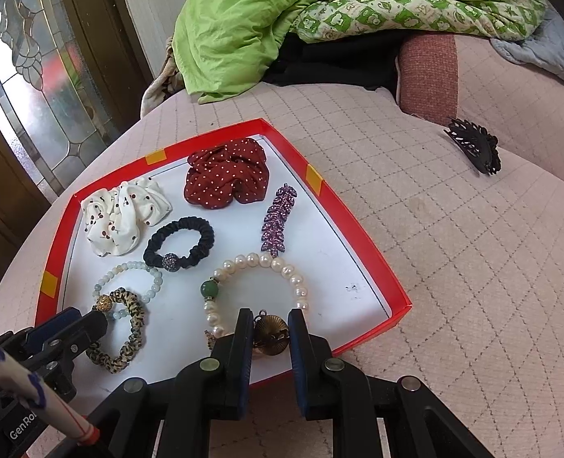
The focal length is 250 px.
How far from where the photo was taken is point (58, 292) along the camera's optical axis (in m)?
0.16

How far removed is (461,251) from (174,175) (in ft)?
0.95

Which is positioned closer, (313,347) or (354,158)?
(313,347)

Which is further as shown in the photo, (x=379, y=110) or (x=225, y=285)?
(x=379, y=110)

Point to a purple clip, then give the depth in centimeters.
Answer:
(278, 222), 18.7 centimeters

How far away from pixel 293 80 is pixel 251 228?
0.34 meters

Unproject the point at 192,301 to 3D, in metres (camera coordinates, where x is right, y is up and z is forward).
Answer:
(-0.060, -0.048, 0.156)

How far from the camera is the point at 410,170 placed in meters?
0.24

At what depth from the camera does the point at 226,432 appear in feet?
0.34

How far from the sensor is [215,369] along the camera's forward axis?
0.07 meters

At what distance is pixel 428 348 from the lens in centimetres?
12.2

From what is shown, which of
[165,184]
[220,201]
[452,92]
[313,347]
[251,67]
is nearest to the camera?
[313,347]

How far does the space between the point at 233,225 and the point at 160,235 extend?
0.203ft

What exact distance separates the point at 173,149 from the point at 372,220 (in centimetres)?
22.9

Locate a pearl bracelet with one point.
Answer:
[264, 261]

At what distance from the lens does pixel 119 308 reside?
154mm

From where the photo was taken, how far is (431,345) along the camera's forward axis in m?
0.12

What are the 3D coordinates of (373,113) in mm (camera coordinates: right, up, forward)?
(137, 173, 329)

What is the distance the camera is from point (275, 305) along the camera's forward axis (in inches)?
5.90
